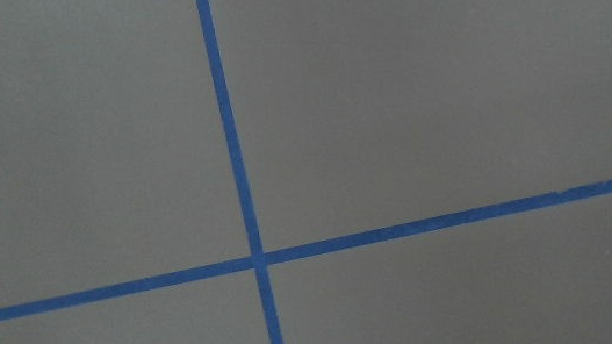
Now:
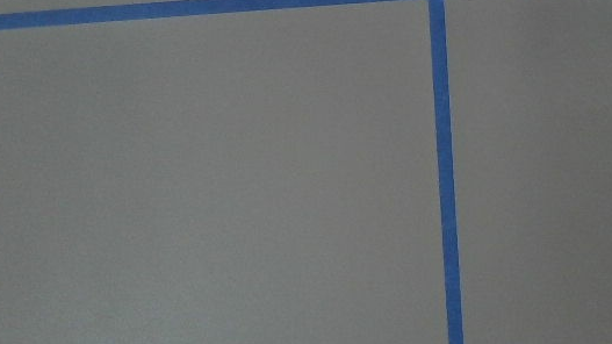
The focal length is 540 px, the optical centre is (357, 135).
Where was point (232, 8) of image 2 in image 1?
[106, 294]
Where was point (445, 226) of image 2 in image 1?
out of view
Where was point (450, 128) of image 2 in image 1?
out of view
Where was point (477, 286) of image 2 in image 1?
out of view
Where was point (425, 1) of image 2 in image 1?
[252, 271]
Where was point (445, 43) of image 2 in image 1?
[275, 301]
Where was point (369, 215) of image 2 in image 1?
out of view
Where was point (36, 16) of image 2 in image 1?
out of view
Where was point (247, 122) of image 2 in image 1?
out of view
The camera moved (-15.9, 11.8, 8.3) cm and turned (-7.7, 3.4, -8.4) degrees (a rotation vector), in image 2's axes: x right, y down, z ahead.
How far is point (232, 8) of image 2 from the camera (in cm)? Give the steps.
Same point in image 1: (106, 294)
Lens distortion: small
Without the rotation = (106, 294) rotated by (7.7, -3.4, 8.4) degrees = (57, 181)
Shift in x = 57 - 232 = -175 px
Pixels from centre = 57 - 357 = -300 px
Depth = (focal length * move right - pixels from centre * move ahead) / shift = (540 * (-15.9) - (-300) * 8.3) / (-175) = (-8586 - (-2490)) / (-175) = -6096 / (-175) = 34.8 cm
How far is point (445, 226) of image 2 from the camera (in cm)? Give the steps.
Same point in image 1: out of view, so can't triangulate
Depth by eye ≈ 35.3 cm
